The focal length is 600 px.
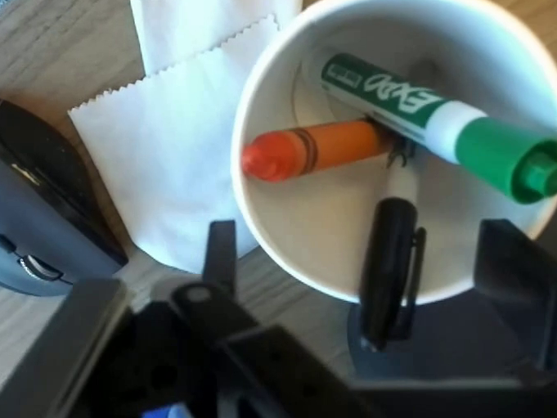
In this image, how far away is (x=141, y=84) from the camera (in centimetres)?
26.1

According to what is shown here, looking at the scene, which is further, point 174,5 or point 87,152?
point 87,152

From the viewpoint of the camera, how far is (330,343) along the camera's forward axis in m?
0.305

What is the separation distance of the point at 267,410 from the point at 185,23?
20.0 centimetres

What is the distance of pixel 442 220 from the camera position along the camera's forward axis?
0.630ft

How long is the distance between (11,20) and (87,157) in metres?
0.070

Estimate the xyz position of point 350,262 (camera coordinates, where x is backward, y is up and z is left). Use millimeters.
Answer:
(-189, -17, -22)

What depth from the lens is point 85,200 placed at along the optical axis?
0.273 meters

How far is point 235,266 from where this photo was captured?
0.138 m

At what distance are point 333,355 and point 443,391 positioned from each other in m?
0.214

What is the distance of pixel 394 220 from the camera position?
180 mm

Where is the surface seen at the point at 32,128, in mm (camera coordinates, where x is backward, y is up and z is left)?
(-269, 37, 113)

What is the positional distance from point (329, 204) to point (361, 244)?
1.9 cm

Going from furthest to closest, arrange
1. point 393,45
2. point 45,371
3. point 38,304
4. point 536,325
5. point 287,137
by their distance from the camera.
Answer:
1. point 38,304
2. point 393,45
3. point 287,137
4. point 536,325
5. point 45,371

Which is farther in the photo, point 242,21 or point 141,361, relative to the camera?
point 242,21

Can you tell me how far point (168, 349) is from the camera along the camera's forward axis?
115 mm

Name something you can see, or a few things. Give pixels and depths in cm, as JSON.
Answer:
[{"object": "orange stick", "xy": [333, 144], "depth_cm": 18.7}, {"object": "green marker", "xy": [427, 120], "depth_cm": 17.3}]

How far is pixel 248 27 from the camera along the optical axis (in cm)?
25.1
